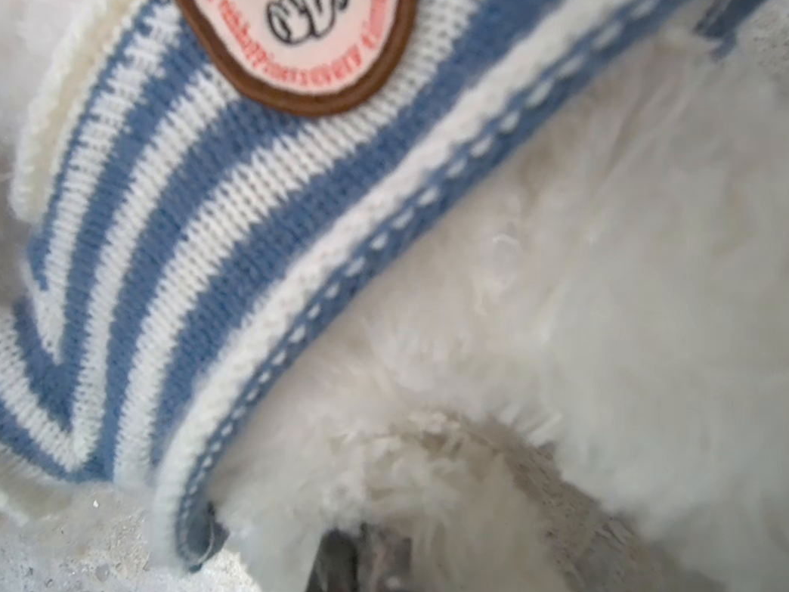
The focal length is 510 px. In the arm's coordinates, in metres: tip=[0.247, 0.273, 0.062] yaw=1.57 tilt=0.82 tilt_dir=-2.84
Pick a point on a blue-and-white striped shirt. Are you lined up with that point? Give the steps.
Blue-and-white striped shirt: pixel (236, 203)
Spot straight below the gripper: (395, 513)
Gap right in the image ≈ -0.002 m
Gap up in the image ≈ 0.049 m
Image right, in the arm's axes = (cos(yaw), sin(yaw)) = (cos(1.57), sin(1.57)) = (0.001, 1.000)
Image up, in the arm's axes = (-sin(yaw), cos(yaw)) = (-1.000, 0.001)
Move = gap right × image right + gap up × image up = -0.002 × (0.001, 1.000) + 0.049 × (-1.000, 0.001) = (-0.049, -0.002) m
Goal = tip + move = (0.247, 0.273) + (-0.049, -0.002) = (0.198, 0.271) m
Distance to move = √((-0.049)² + (-0.002)²) = 0.049 m
Lined up (within 0.02 m)? 0.049 ≥ 0.02, so no
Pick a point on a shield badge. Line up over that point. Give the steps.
Shield badge: pixel (307, 0)
Spot straight below the gripper: (395, 513)
Gap right in the image ≈ 0.011 m, ignoring height (the point only appears left of the landing spot because of the viewpoint)
Gap up in the image ≈ 0.072 m
Image right, in the arm's axes = (cos(yaw), sin(yaw)) = (cos(1.57), sin(1.57)) = (0.001, 1.000)
Image up, in the arm's axes = (-sin(yaw), cos(yaw)) = (-1.000, 0.001)
Move = gap right × image right + gap up × image up = 0.011 × (0.001, 1.000) + 0.072 × (-1.000, 0.001) = (-0.072, 0.011) m
Goal = tip + move = (0.247, 0.273) + (-0.072, 0.011) = (0.175, 0.284) m
Distance to move = √((-0.072)² + 0.011²) = 0.073 m
Lined up to begin with (within 0.02 m)? 0.073 ≥ 0.02, so no
